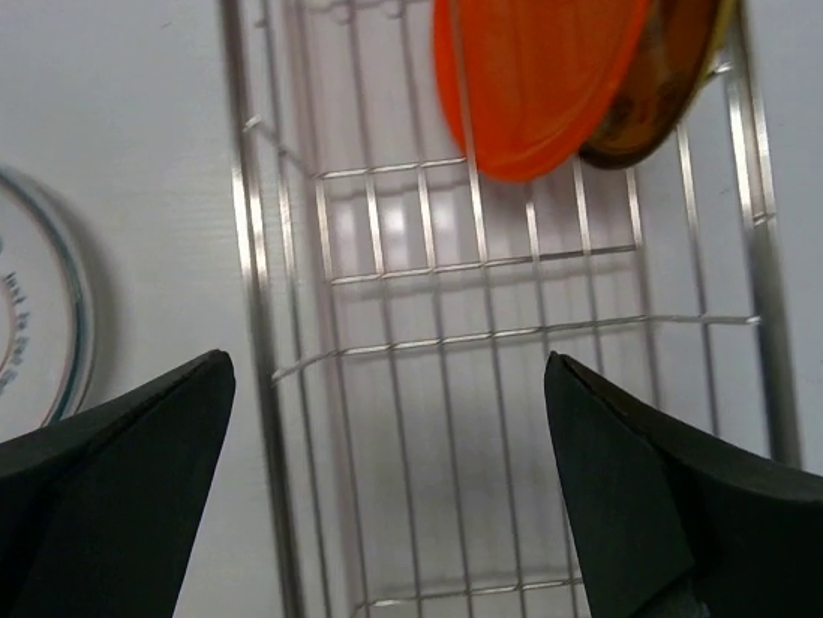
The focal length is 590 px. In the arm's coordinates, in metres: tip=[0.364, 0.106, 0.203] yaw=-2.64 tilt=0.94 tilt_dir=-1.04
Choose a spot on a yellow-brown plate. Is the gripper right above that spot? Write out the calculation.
Yellow-brown plate: at (690, 24)
Going straight down, the gripper lands at: (414, 348)
Gap right in the image ≈ 0.099 m
Gap up in the image ≈ 0.116 m
Image right, in the arm's axes = (cos(yaw), sin(yaw)) = (cos(-2.64), sin(-2.64)) = (-0.877, -0.481)
Image up, in the arm's axes = (-sin(yaw), cos(yaw)) = (0.481, -0.877)
Move = gap right × image right + gap up × image up = 0.099 × (-0.877, -0.481) + 0.116 × (0.481, -0.877) = (-0.031, -0.149) m
Goal = tip + move = (0.364, 0.106) + (-0.031, -0.149) = (0.333, -0.043) m
Length of the move = √((-0.031)² + (-0.149)²) = 0.152 m
Lined up (within 0.02 m)? 0.152 ≥ 0.02, so no
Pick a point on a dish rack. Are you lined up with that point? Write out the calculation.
Dish rack: at (427, 330)
Going straight down, the gripper lands at: (414, 348)
Gap right in the image ≈ 0.008 m
Gap up in the image ≈ 0.010 m
Image right, in the arm's axes = (cos(yaw), sin(yaw)) = (cos(-2.64), sin(-2.64)) = (-0.877, -0.481)
Image up, in the arm's axes = (-sin(yaw), cos(yaw)) = (0.481, -0.877)
Move = gap right × image right + gap up × image up = 0.008 × (-0.877, -0.481) + 0.010 × (0.481, -0.877) = (-0.002, -0.013) m
Goal = tip + move = (0.364, 0.106) + (-0.002, -0.013) = (0.362, 0.093) m
Length of the move = √((-0.002)² + (-0.013)²) = 0.013 m
Lined up (within 0.02 m)? 0.013 < 0.02, so yes
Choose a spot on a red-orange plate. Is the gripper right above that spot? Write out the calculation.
Red-orange plate: at (547, 39)
Going straight down, the gripper lands at: (414, 348)
Gap right in the image ≈ 0.057 m
Gap up in the image ≈ 0.126 m
Image right, in the arm's axes = (cos(yaw), sin(yaw)) = (cos(-2.64), sin(-2.64)) = (-0.877, -0.481)
Image up, in the arm's axes = (-sin(yaw), cos(yaw)) = (0.481, -0.877)
Move = gap right × image right + gap up × image up = 0.057 × (-0.877, -0.481) + 0.126 × (0.481, -0.877) = (0.011, -0.138) m
Goal = tip + move = (0.364, 0.106) + (0.011, -0.138) = (0.375, -0.032) m
Length of the move = √(0.011² + (-0.138)²) = 0.138 m
Lined up (within 0.02 m)? 0.138 ≥ 0.02, so no
